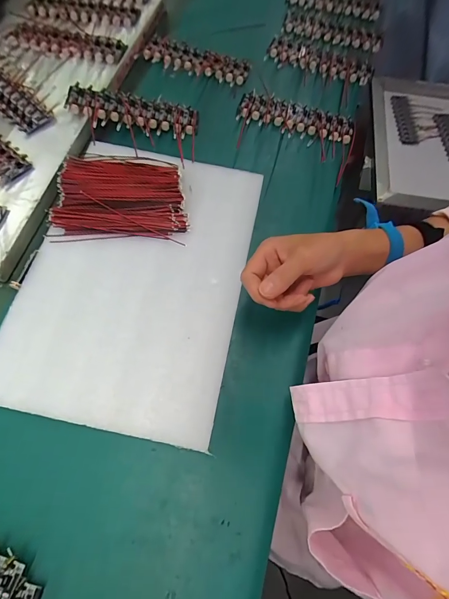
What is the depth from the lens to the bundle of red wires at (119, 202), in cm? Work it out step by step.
Edges: (49, 212), (187, 216)
Real span across the line of sight ≈ 15.6 cm
Span in pixels = √((187 - 49)² + (216 - 212)²) = 138 px
Focal length ≈ 330 px
Depth = focal length · real span / span in pixels = 330 · 15.6 / 138 = 37.3 cm
